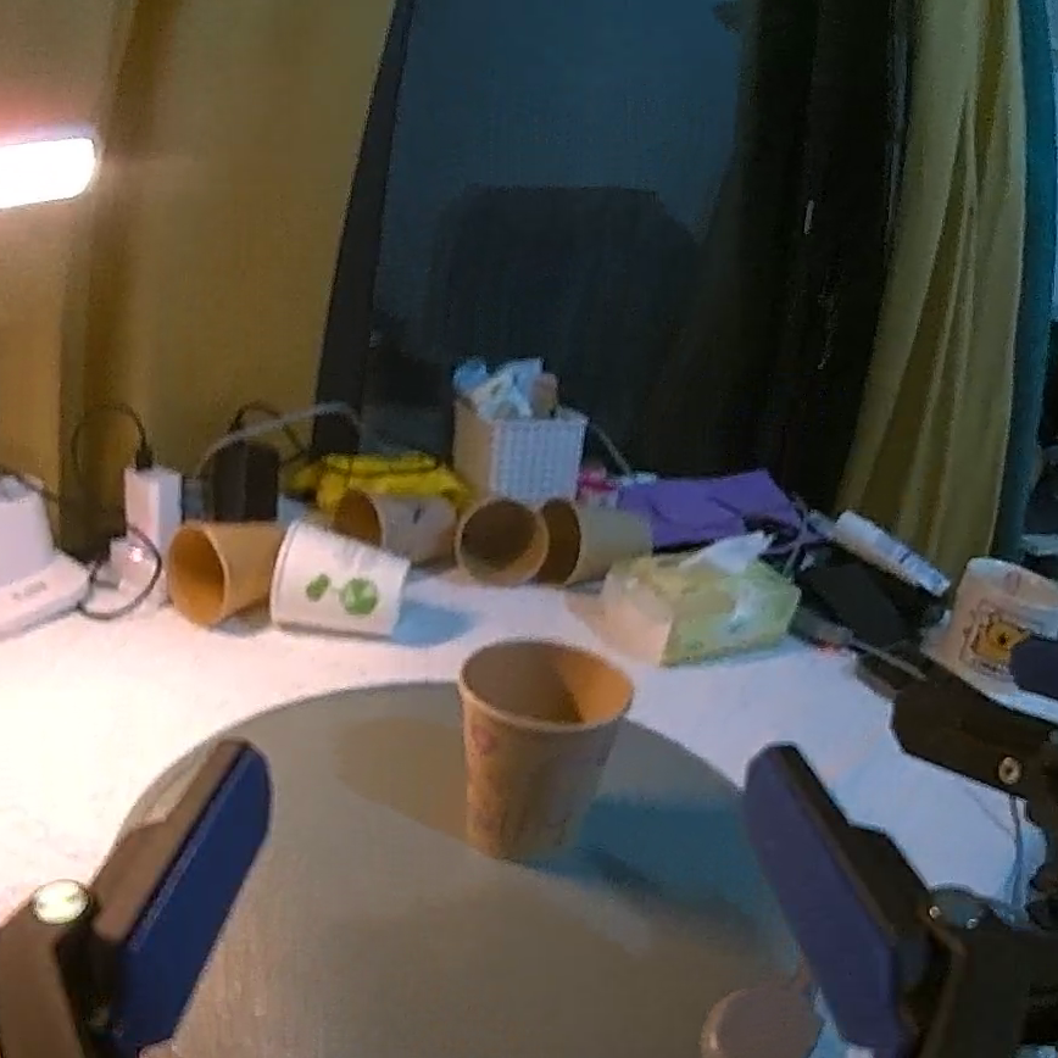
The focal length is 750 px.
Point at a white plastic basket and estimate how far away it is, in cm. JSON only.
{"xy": [522, 457], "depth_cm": 65.7}
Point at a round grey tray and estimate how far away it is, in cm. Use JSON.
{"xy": [421, 1024], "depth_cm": 22.8}
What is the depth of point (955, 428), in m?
1.04
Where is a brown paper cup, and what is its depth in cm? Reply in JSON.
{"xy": [217, 568], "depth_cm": 49.8}
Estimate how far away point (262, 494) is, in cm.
56.7
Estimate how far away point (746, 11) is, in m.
0.99
